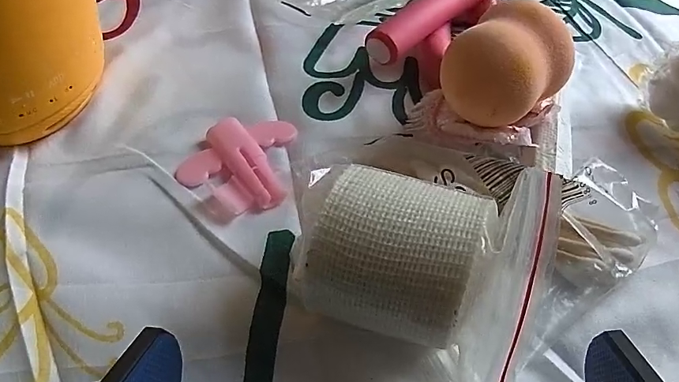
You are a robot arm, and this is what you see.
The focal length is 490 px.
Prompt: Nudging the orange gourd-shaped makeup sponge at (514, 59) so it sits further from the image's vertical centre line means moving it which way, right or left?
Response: Right

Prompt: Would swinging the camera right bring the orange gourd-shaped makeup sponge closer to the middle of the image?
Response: Yes

